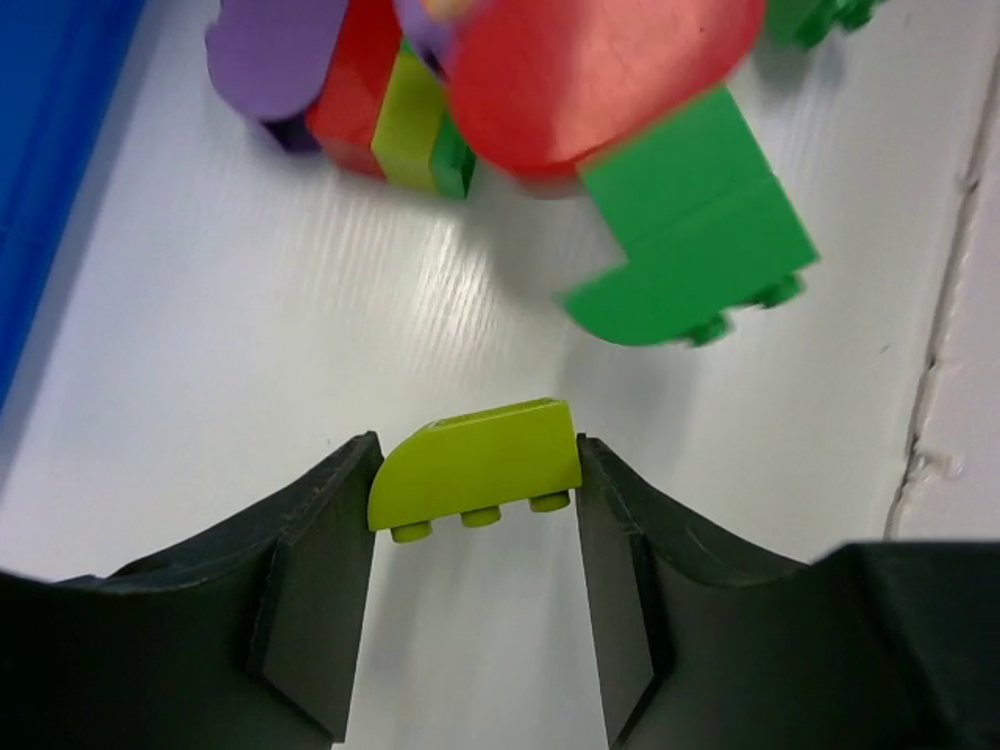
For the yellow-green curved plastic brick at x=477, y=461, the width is 0.9 in.
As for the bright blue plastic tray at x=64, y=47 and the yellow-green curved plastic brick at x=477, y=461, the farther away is the bright blue plastic tray.
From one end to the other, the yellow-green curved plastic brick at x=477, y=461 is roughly 1.7 in.
